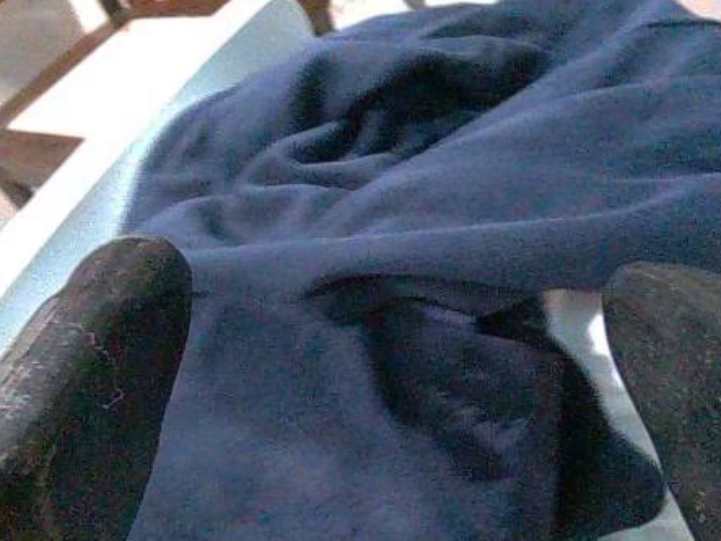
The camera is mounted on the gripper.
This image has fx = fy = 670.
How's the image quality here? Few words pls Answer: grainy and soft, with blown-out highlights
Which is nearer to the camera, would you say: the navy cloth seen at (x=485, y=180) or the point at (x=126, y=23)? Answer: The navy cloth seen at (x=485, y=180).
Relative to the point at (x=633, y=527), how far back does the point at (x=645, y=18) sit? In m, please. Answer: Roughly 0.053 metres.
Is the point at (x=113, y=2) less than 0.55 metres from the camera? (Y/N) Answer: N.
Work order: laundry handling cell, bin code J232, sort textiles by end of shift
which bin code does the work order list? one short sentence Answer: The work order lists bin code J232.
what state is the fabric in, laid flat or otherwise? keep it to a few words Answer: crumpled, with loose folds
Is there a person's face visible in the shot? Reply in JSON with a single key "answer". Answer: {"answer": "no"}
